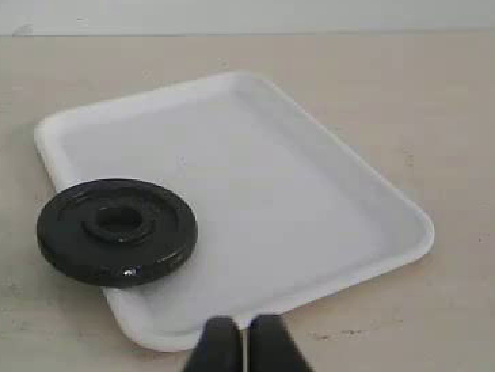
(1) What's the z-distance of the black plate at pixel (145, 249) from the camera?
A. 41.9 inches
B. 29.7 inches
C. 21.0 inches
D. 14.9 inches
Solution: D.
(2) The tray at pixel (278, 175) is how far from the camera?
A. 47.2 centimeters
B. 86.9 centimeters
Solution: A.
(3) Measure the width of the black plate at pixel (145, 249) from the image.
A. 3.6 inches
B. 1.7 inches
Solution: A.
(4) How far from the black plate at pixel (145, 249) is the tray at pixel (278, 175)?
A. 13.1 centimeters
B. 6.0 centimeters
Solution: A.
